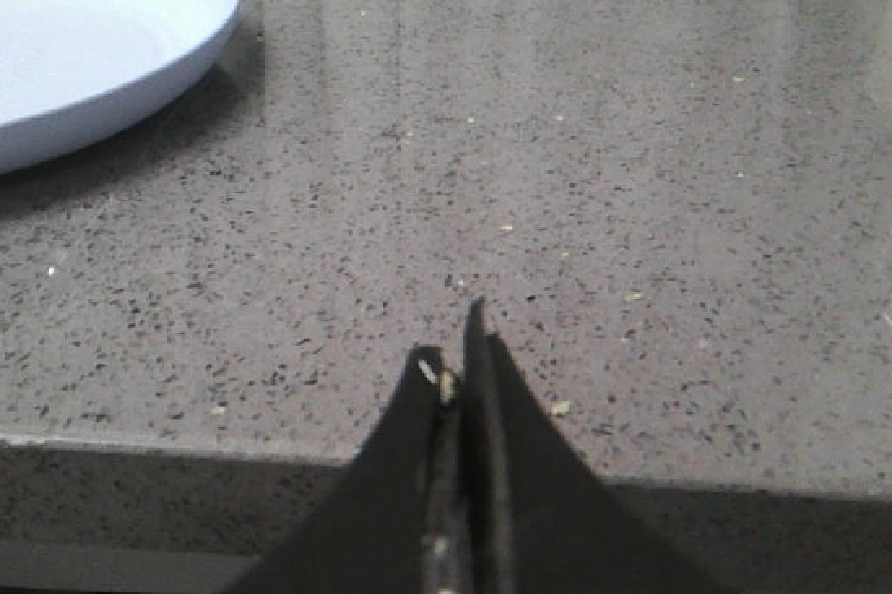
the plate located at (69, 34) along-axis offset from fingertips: 26.1 cm
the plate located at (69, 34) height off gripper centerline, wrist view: up by 0.8 cm
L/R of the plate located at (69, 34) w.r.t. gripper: left
